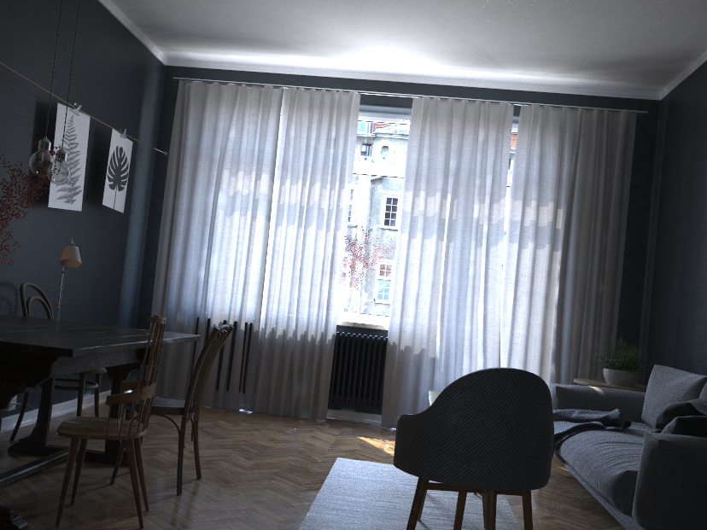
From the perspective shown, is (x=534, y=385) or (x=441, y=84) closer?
(x=534, y=385)

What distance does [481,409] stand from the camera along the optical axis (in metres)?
2.78

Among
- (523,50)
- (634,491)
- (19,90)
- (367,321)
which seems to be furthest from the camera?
(367,321)

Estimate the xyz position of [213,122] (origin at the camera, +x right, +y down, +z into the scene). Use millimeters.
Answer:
(-1202, -1227, 6504)

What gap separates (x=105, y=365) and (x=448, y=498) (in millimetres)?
1914

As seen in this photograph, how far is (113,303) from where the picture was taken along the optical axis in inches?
242

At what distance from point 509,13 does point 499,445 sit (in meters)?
3.26

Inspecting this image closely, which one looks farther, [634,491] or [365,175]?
[365,175]

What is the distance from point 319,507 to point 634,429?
1985 millimetres

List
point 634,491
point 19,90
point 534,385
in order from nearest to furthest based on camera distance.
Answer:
point 534,385 → point 634,491 → point 19,90

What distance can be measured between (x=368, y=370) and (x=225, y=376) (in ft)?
3.96

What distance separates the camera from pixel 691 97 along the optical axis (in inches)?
221

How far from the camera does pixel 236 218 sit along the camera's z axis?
6.49 meters

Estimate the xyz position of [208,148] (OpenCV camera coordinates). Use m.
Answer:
(-1.24, -1.00, 6.49)

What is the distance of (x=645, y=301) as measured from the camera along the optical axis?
20.5 feet

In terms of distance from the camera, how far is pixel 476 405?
2784mm

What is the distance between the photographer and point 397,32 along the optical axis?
18.3 feet

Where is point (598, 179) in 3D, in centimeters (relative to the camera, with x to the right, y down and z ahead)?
(199, -70, 621)

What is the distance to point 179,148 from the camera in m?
6.52

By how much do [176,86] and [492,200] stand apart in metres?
2.96

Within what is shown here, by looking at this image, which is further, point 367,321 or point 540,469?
point 367,321

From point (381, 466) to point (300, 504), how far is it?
1147mm

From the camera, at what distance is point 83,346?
285 centimetres
